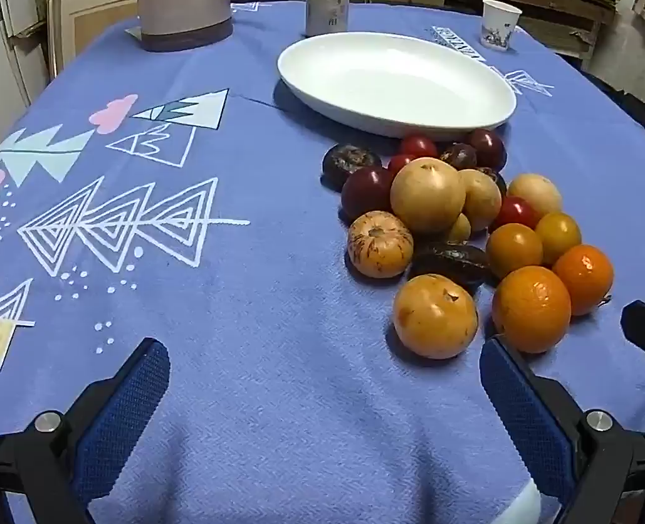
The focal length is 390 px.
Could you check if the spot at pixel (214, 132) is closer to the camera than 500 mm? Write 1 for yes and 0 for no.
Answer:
1
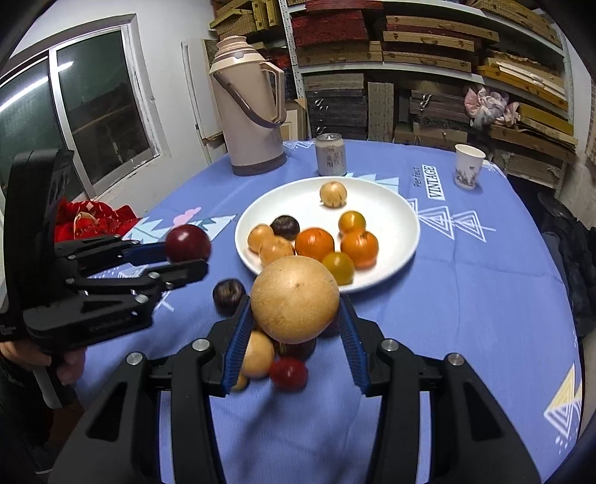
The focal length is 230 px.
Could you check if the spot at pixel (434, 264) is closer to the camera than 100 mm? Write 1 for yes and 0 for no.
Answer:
0
